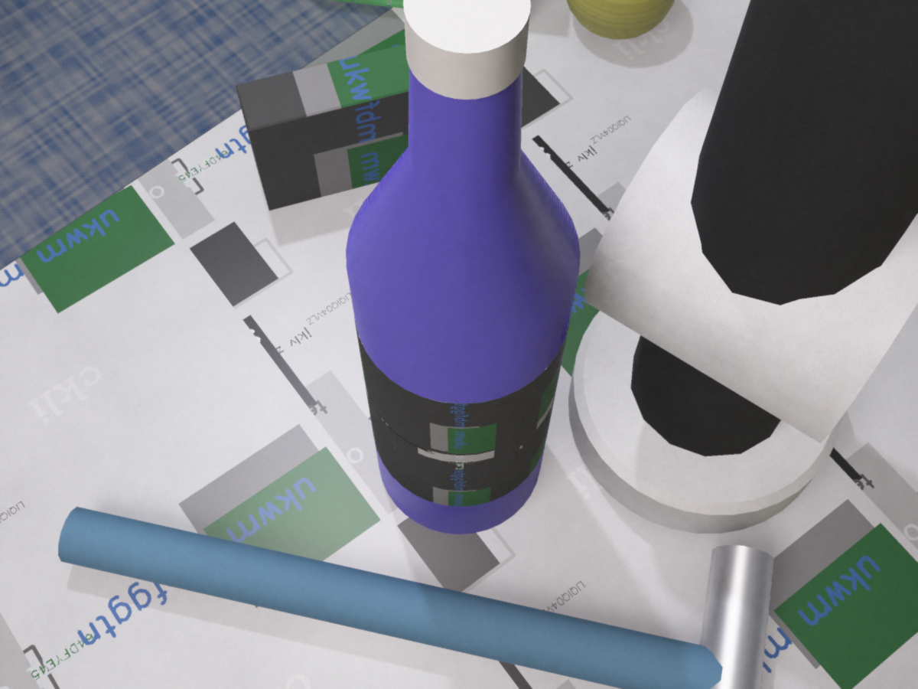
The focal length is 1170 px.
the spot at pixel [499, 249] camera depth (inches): 13
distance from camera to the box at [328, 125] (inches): 22
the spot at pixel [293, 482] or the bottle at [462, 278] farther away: spot at pixel [293, 482]
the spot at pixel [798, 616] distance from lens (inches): 20
